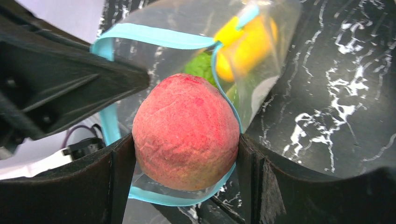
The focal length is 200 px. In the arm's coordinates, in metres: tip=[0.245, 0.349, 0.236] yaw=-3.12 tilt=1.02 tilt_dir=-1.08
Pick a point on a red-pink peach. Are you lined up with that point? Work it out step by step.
Red-pink peach: pixel (186, 131)
Where the gripper would land if lowered straight down: (187, 137)
Offset right in the image ≈ 0.024 m
Offset up in the image ≈ 0.008 m
Image right, in the arm's axes = (cos(yaw), sin(yaw)) = (cos(-3.12), sin(-3.12)) = (-1.000, -0.022)
Image up, in the arm's axes = (-sin(yaw), cos(yaw)) = (0.022, -1.000)
Move = offset right · image right + offset up · image up = 0.024 · (-1.000, -0.022) + 0.008 · (0.022, -1.000) = (-0.024, -0.009) m
Target = tip + move = (0.245, 0.349) + (-0.024, -0.009) = (0.221, 0.340) m
Length of the move = √((-0.024)² + (-0.009)²) = 0.026 m
Lined up (within 0.02 m)? 0.026 ≥ 0.02, so no
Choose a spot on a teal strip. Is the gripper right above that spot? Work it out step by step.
Teal strip: pixel (154, 36)
Where the gripper would land if lowered straight down: (187, 137)
Offset right in the image ≈ 0.005 m (measured parallel to the ground, though from here the point appears left of the landing spot)
Offset up in the image ≈ 0.062 m
Image right, in the arm's axes = (cos(yaw), sin(yaw)) = (cos(-3.12), sin(-3.12)) = (-1.000, -0.022)
Image up, in the arm's axes = (-sin(yaw), cos(yaw)) = (0.022, -1.000)
Move = offset right · image right + offset up · image up = 0.005 · (-1.000, -0.022) + 0.062 · (0.022, -1.000) = (-0.004, -0.062) m
Target = tip + move = (0.245, 0.349) + (-0.004, -0.062) = (0.241, 0.287) m
Length of the move = √((-0.004)² + (-0.062)²) = 0.062 m
Lined up (within 0.02 m)? 0.062 ≥ 0.02, so no
